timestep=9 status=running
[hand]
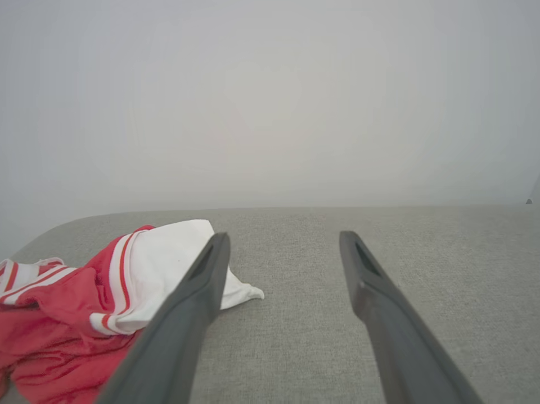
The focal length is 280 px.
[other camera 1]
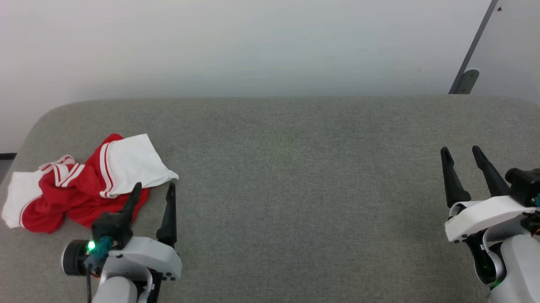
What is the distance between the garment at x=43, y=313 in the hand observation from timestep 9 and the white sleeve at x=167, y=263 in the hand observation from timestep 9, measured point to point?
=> 0.088 meters
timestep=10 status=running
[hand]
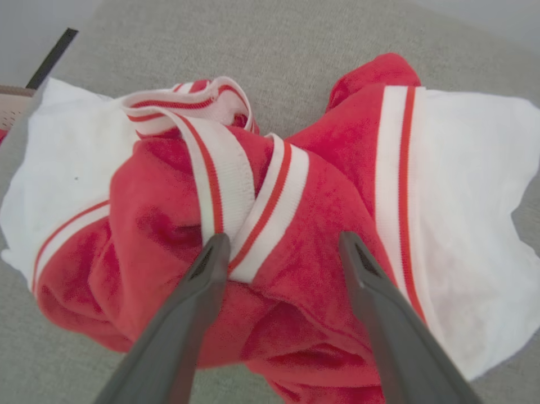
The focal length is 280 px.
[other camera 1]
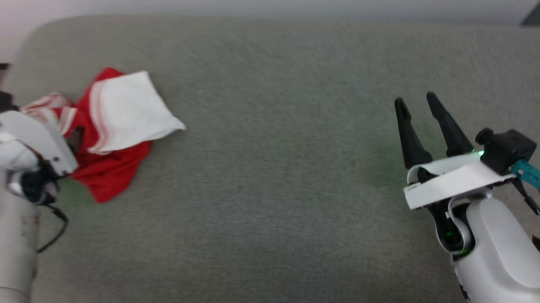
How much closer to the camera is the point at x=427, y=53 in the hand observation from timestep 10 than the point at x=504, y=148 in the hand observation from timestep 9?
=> 0.313 meters
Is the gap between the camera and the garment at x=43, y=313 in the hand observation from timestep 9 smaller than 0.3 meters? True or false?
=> true
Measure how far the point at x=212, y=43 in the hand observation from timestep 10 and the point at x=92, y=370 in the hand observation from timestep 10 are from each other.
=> 0.257 meters
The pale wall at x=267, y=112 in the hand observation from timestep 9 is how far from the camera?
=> 0.488 meters
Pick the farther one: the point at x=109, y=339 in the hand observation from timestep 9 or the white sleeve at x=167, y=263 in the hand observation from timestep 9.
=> the white sleeve at x=167, y=263 in the hand observation from timestep 9
